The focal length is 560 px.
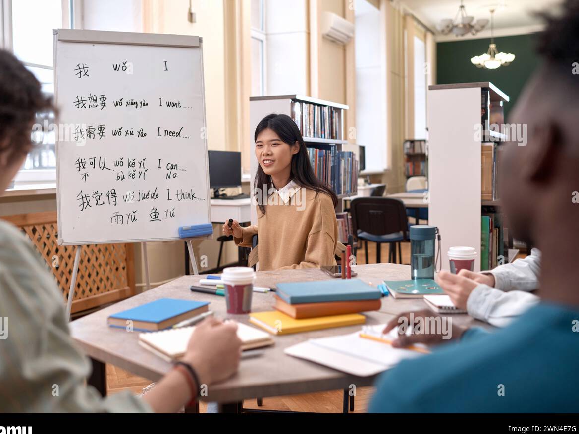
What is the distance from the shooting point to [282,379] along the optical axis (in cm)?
102

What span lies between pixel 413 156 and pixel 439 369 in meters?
11.0

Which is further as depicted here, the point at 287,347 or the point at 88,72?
the point at 88,72

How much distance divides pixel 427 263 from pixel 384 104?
827cm

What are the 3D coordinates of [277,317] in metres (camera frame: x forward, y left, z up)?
(1.35, 0.03, -0.24)

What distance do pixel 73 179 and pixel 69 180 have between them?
0.02 meters

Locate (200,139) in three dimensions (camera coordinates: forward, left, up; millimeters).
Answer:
(2860, 455, 399)

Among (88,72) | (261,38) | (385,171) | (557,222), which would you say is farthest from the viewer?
(385,171)

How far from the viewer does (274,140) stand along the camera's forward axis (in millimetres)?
2722

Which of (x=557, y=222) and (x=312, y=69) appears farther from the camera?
(x=312, y=69)

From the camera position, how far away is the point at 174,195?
281cm

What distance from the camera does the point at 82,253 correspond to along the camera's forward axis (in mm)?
4064

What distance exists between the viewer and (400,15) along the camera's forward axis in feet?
34.7

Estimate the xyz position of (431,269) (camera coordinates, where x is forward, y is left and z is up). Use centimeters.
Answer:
(180, -46, -17)

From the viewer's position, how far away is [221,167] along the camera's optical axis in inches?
199

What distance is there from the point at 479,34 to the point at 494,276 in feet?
41.0

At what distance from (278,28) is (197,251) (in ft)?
10.8

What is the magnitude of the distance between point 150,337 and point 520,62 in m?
12.9

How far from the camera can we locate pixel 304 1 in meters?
7.02

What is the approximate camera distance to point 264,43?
7163 millimetres

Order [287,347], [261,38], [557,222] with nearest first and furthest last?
[557,222] → [287,347] → [261,38]

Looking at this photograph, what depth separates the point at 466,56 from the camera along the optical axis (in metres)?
12.9

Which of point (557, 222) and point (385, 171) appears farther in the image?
point (385, 171)
